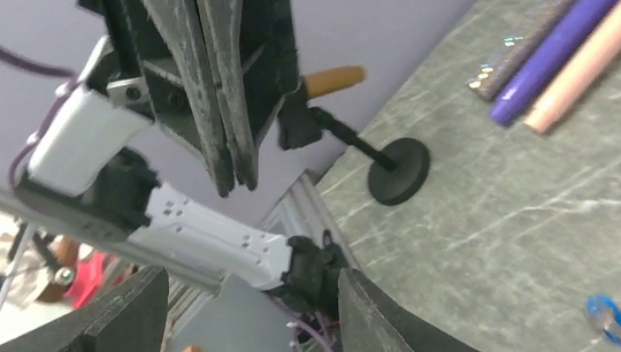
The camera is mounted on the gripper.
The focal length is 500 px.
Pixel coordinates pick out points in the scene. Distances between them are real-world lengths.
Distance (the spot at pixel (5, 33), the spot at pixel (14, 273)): 515 mm
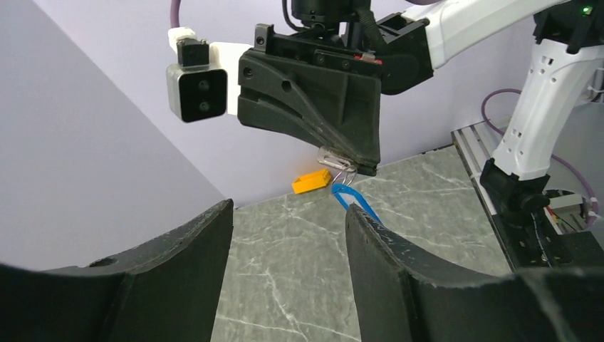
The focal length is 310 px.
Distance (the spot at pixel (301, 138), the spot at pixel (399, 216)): 552 mm
